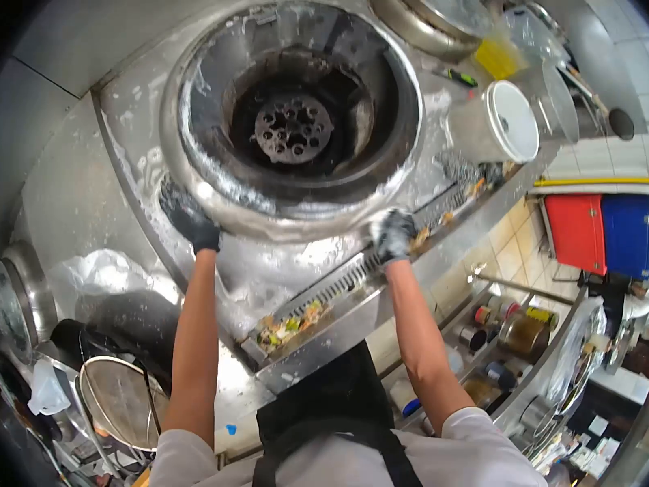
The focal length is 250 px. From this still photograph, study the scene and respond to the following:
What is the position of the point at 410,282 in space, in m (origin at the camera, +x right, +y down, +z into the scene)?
(0.151, 0.070, 0.420)

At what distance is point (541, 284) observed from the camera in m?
1.77

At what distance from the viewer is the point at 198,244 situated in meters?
0.42

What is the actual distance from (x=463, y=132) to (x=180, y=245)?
28.09 inches

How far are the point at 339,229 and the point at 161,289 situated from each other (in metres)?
0.37

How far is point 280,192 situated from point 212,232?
157mm

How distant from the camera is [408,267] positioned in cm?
43.0

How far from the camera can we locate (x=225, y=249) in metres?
0.50

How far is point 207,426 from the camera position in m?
0.23

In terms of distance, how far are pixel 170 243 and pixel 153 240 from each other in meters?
0.04

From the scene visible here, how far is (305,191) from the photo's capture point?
37.5cm

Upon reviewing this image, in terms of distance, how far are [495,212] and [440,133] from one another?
26.6cm

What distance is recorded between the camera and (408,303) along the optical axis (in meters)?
0.41

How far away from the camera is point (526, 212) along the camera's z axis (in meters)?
1.65

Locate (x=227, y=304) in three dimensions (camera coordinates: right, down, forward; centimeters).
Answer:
(-21.5, 13.2, 50.8)

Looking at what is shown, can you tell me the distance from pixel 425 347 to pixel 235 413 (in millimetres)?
1575

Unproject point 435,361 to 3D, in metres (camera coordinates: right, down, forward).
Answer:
(0.184, 0.198, 0.353)

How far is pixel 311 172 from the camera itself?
709mm
